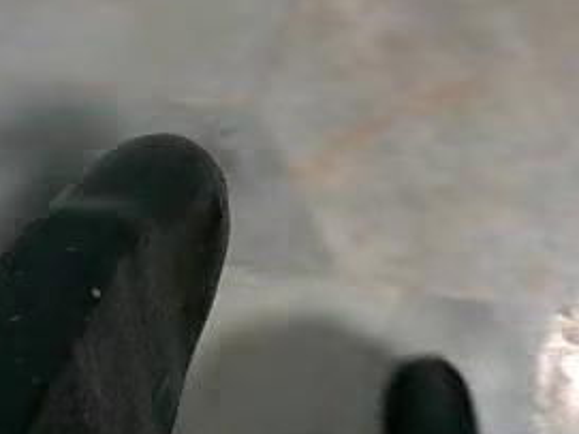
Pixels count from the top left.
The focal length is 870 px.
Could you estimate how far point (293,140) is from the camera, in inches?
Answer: 27.2 in
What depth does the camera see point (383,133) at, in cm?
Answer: 68.3 cm
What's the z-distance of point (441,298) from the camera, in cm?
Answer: 66.6 cm
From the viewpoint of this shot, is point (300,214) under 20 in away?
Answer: No
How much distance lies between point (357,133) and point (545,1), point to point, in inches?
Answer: 7.4 in
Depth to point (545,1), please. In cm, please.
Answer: 67.7 cm
